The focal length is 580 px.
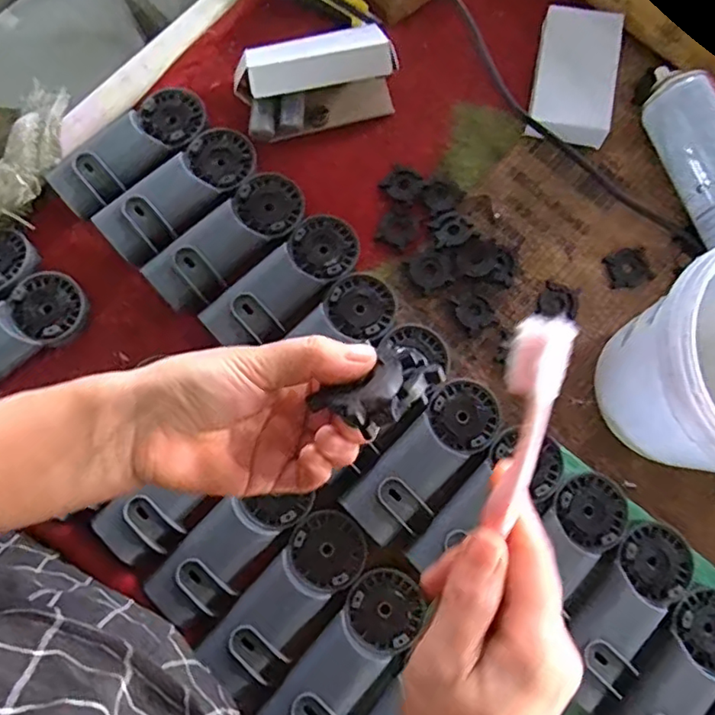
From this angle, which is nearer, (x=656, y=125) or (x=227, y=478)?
(x=227, y=478)

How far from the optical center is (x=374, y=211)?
58.6cm

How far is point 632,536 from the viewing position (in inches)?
19.73

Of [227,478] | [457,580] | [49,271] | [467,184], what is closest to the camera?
[457,580]

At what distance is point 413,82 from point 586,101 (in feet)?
0.56

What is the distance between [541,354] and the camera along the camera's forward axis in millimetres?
220

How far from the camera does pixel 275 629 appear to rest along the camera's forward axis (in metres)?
0.46

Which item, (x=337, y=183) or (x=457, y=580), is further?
(x=337, y=183)

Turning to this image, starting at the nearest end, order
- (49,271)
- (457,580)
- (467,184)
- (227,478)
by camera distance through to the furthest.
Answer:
(457,580) → (227,478) → (49,271) → (467,184)

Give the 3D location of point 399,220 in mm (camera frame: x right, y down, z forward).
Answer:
(42, -137, 579)

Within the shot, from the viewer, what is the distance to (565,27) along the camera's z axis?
0.59 meters

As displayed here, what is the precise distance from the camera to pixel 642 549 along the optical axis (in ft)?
1.64

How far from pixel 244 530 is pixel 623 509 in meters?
0.33

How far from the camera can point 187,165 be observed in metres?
0.55

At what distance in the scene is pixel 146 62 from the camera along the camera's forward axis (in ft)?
1.89

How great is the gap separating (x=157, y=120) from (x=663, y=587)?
62.9 centimetres

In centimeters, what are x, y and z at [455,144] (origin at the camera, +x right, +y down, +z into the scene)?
(10.0, -21.9, 59.9)

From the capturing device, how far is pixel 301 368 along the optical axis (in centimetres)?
25.2

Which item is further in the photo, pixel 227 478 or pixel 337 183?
pixel 337 183

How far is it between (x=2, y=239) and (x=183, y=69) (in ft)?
0.80

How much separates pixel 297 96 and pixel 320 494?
38.3cm

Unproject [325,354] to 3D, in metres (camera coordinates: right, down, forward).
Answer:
(-0.014, -0.001, 0.251)

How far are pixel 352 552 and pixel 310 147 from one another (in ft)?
1.28
